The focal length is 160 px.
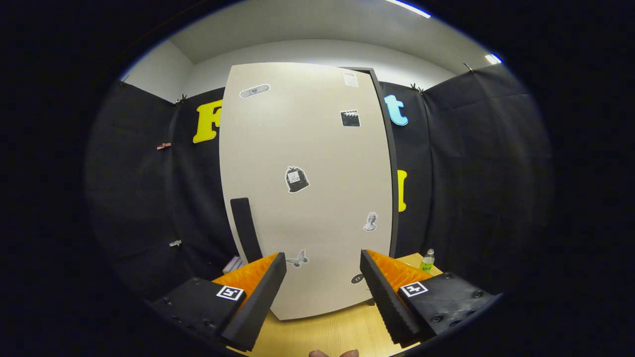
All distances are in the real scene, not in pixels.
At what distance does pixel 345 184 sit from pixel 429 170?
1.070 metres

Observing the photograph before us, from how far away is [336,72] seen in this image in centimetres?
31.4

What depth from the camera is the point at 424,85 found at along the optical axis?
1.037m

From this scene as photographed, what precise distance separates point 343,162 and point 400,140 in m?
0.902

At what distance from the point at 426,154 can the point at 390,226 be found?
98.3cm

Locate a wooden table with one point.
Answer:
[322,332]

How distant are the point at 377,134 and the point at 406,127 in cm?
88.2

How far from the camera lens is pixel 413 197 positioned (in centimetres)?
105.0

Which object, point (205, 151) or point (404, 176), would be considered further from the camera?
point (404, 176)

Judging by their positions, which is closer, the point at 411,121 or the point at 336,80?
the point at 336,80

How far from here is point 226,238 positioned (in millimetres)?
784

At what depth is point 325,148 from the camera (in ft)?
1.044

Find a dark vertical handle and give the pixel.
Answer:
[245, 227]

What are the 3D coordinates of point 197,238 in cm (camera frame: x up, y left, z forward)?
(-37.8, 76.8, 73.5)

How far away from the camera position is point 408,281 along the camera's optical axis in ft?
0.255

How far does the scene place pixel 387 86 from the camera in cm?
98.1

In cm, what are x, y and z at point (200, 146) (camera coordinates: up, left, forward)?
(26.1, 71.8, 73.7)

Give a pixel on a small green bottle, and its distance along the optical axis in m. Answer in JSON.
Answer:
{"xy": [427, 261], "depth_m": 0.550}

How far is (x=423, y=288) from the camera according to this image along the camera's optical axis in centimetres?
5.9

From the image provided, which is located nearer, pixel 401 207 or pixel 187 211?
pixel 187 211

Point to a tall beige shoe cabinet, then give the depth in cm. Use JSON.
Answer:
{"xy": [307, 148], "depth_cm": 30.6}
